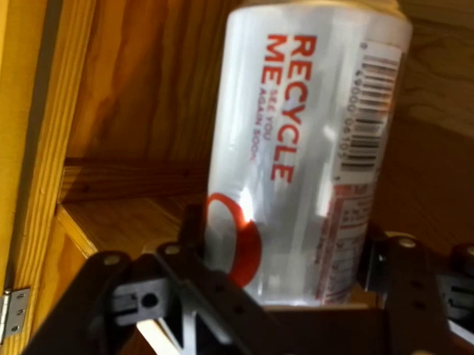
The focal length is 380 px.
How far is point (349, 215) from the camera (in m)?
0.12
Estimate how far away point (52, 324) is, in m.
0.09
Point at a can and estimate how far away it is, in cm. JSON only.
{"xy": [315, 57], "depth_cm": 10.7}
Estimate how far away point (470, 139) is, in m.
0.50
